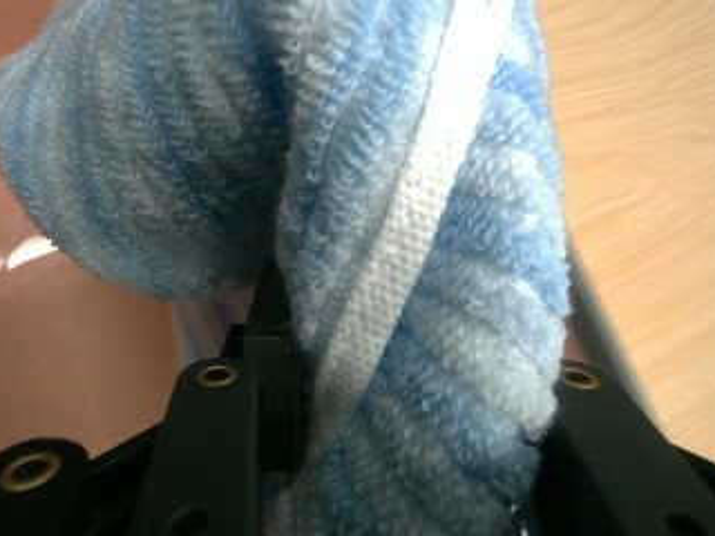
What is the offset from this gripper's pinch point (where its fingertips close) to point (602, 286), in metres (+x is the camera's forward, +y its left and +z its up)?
(0.171, -0.136, -0.004)

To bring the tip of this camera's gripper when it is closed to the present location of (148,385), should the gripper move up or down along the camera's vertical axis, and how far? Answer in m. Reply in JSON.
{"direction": "down", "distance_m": 0.038}

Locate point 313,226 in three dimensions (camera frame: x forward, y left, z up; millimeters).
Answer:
(70, 6, 6)

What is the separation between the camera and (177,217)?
0.089 metres

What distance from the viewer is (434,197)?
0.066 metres

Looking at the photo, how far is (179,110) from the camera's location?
0.077 metres

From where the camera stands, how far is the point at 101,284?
18.0cm

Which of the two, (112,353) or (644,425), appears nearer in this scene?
(644,425)

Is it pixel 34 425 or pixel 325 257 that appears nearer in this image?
pixel 325 257

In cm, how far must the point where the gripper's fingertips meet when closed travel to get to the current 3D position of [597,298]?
21.3

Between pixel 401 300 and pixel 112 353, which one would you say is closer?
pixel 401 300

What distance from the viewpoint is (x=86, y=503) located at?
0.056m

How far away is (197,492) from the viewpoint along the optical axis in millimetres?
51

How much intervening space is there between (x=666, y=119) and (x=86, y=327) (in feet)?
1.285

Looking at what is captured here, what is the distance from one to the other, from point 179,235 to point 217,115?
27 mm

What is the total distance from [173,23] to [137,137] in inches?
0.77

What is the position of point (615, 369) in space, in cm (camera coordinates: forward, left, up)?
(26.9, -13.8, -5.5)

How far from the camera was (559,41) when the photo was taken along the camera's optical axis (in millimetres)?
338

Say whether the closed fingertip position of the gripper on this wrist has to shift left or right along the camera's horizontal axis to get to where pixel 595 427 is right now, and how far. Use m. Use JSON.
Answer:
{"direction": "right", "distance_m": 0.029}

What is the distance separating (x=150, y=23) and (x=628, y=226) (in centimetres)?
30.7

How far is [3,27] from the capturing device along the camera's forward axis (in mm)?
177

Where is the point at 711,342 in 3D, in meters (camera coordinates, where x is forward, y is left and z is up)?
(0.303, -0.210, -0.045)

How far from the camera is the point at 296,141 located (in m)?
0.069

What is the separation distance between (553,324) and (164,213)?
6.8 centimetres
